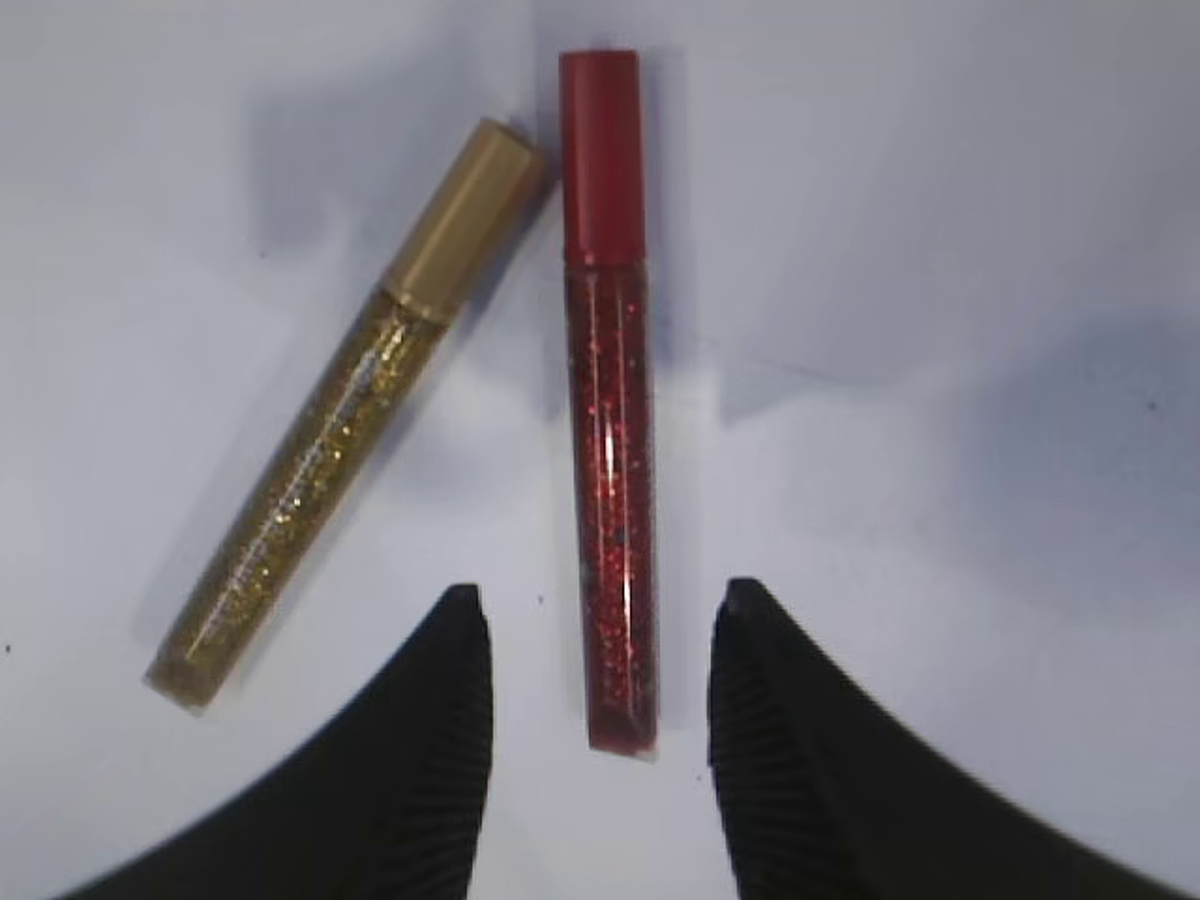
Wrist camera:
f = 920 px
Input: length the red glue stick please
A rough figure will do. Say it as you would aloud.
Output: Thirteen centimetres
Input: Tell me if the red glue stick is wider than 3 centimetres.
Output: No
